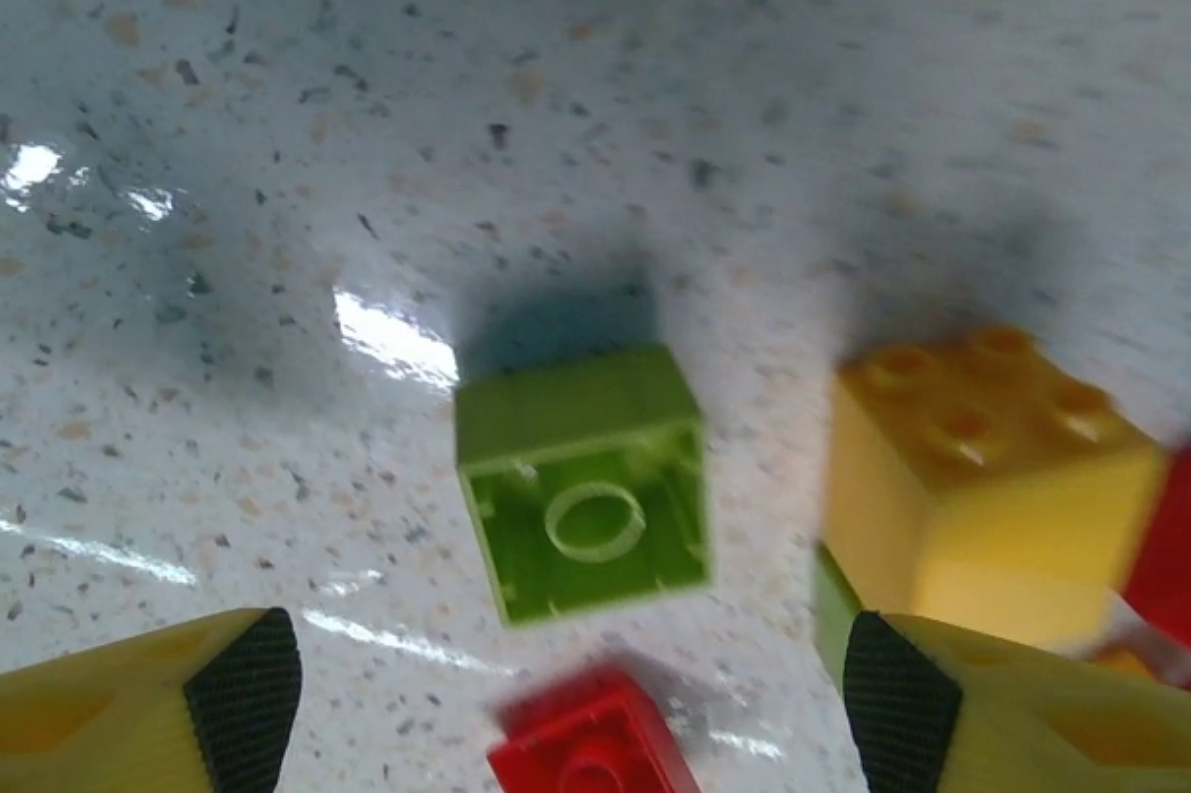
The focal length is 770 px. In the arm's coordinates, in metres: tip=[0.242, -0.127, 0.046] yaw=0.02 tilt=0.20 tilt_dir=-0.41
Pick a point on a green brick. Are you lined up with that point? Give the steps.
Green brick: pixel (581, 485)
Spot straight below the gripper: (550, 551)
Gap right in the picture ~ 0.004 m
Gap up in the picture ~ 0.011 m
Picture right, in the arm's axes = (cos(yaw), sin(yaw)) = (cos(0.02), sin(0.02)) = (1.000, 0.020)
Picture up, in the arm's axes = (-sin(yaw), cos(yaw)) = (-0.020, 1.000)
Move = gap right * picture right + gap up * picture up = 0.004 * (1.000, 0.020) + 0.011 * (-0.020, 1.000) = (0.004, 0.011) m
Target = tip + move = (0.242, -0.127) + (0.004, 0.011) = (0.246, -0.116) m
Distance to move = sqrt(0.004**2 + 0.011**2) = 0.012 m
Lined up (within 0.02 m)? 0.012 < 0.02, so yes
